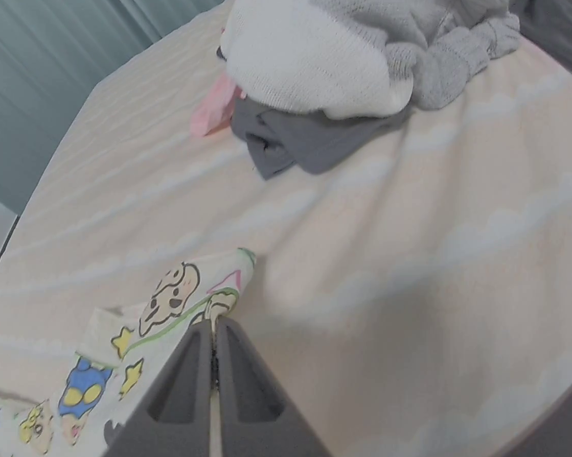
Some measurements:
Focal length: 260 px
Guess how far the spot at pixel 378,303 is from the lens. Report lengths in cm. 13.2 cm.
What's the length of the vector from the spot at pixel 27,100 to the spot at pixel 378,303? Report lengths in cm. 166.8 cm.
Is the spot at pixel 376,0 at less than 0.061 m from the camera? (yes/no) No.
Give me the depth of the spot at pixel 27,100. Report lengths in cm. 82.9 cm.
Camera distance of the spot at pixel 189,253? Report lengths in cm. 18.6 cm.
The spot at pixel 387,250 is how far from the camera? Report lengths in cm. 14.4 cm.
